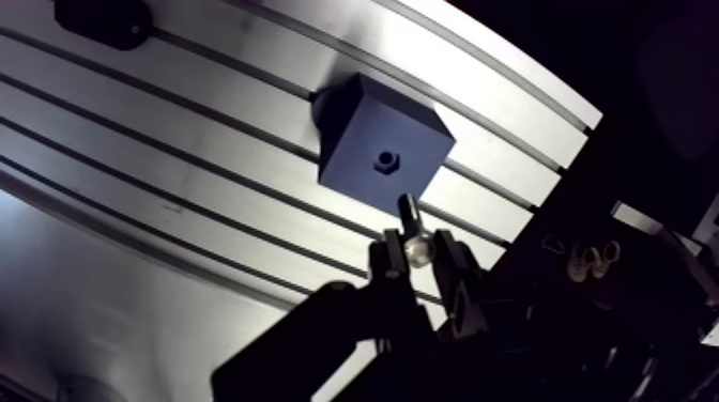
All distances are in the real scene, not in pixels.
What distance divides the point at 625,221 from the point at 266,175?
1.825m

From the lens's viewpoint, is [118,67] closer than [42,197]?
Yes

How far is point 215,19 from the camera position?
296 mm

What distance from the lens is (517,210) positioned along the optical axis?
394 millimetres

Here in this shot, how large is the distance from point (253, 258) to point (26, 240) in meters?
0.294

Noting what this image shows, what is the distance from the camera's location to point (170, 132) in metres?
0.345

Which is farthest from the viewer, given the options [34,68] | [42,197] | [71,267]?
[71,267]

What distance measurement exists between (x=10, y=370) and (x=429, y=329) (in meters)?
0.841

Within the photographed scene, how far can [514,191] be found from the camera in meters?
0.382

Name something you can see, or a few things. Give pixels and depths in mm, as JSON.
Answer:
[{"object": "blue block", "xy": [380, 144], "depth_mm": 281}]

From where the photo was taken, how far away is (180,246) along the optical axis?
414 mm

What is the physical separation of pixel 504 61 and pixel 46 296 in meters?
0.604

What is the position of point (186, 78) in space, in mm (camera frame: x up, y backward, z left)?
(108, -321, 134)

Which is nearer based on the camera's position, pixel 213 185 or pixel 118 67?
pixel 118 67

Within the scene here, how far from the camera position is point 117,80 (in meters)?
0.318

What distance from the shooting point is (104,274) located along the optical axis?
1.362 feet

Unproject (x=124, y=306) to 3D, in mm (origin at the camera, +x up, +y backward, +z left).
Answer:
(-124, -443, 269)

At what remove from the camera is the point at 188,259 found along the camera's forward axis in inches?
16.65
